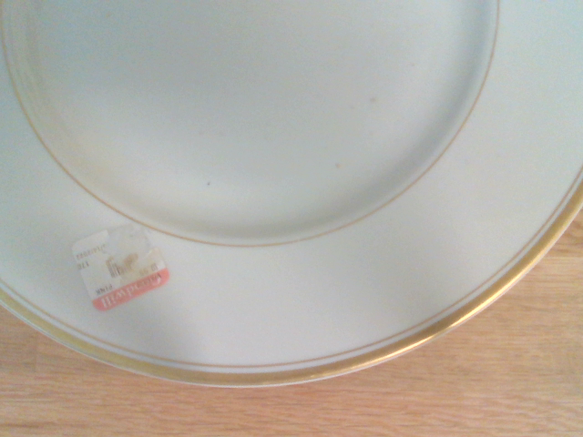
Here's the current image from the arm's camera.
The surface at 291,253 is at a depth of 7 inches.
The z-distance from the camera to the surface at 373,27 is 7 inches.
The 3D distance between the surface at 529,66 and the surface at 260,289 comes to 4 inches.
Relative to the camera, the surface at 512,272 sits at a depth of 7 inches.
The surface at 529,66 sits 7 inches from the camera.
